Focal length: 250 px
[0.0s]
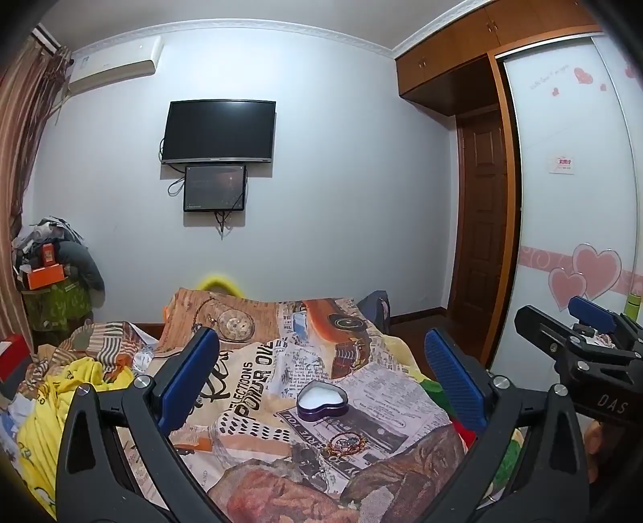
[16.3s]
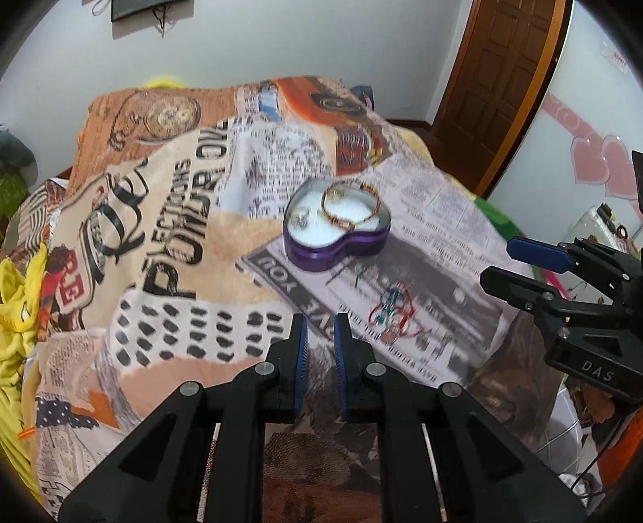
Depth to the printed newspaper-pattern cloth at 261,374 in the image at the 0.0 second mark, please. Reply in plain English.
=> The camera is separated from the printed newspaper-pattern cloth at 261,374 in the image at the 0.0 second mark by 52.0 cm.
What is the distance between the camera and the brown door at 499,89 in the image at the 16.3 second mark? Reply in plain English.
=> Relative to the camera, the brown door at 499,89 in the image at the 16.3 second mark sits at a depth of 110.4 cm.
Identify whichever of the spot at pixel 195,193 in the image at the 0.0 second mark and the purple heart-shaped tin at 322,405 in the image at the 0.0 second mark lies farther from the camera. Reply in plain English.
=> Seen from the camera, of the spot at pixel 195,193 in the image at the 0.0 second mark and the purple heart-shaped tin at 322,405 in the image at the 0.0 second mark the further one is the spot at pixel 195,193 in the image at the 0.0 second mark.
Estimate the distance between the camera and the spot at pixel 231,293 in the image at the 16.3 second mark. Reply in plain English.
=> Measured from the camera, the spot at pixel 231,293 in the image at the 16.3 second mark is 17.7 cm away.
